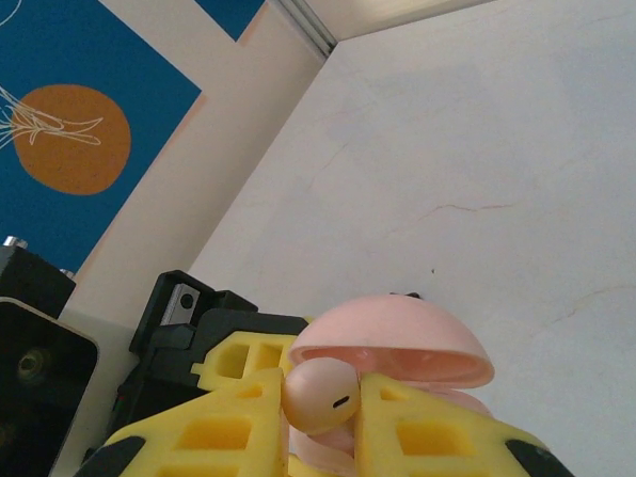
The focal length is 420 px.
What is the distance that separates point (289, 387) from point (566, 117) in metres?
0.384

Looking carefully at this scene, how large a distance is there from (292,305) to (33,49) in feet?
1.663

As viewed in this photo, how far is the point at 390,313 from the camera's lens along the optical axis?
0.095 m

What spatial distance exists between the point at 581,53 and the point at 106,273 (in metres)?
0.703

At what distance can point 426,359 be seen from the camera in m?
0.093

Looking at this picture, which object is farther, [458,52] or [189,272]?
[189,272]

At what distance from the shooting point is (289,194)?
0.605 metres

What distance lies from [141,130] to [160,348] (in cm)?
62.1

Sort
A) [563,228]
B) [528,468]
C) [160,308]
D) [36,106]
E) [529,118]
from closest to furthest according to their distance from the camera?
[528,468] → [160,308] → [563,228] → [529,118] → [36,106]

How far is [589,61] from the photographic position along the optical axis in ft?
1.240

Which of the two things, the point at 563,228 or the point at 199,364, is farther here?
the point at 563,228

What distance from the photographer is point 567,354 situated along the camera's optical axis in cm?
26.9

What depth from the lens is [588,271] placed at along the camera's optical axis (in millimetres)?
287

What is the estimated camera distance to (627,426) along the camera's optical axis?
0.232 metres

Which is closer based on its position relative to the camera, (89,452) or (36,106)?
(89,452)

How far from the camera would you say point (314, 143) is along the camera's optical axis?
0.637 m

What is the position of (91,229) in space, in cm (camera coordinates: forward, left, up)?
(66.1, 36.0, 1.4)

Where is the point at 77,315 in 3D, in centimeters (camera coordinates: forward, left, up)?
(13.8, 8.0, -2.5)

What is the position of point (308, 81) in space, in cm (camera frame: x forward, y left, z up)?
(84.4, 1.8, 31.5)

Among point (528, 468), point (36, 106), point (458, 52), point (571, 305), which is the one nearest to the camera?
point (528, 468)

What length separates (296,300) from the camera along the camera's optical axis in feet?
1.561

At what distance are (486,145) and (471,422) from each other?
386 mm

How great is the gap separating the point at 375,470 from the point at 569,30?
1.608 feet
